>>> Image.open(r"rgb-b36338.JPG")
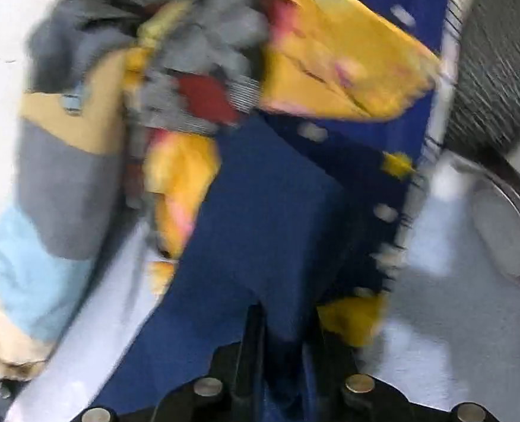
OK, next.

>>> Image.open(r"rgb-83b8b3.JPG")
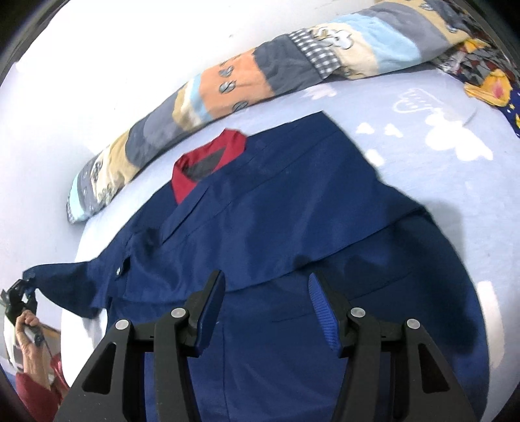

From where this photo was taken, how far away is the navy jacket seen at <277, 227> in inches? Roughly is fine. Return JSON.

{"answer_in": 9}

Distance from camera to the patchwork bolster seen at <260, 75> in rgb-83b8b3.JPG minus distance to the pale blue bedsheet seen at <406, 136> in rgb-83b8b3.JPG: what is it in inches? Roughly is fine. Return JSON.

{"answer_in": 6}

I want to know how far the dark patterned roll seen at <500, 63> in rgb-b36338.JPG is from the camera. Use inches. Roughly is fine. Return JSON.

{"answer_in": 6}

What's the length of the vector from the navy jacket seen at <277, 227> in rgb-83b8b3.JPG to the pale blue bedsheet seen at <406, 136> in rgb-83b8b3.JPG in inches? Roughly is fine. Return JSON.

{"answer_in": 9}

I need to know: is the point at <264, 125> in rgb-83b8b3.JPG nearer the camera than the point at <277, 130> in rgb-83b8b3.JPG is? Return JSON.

{"answer": false}

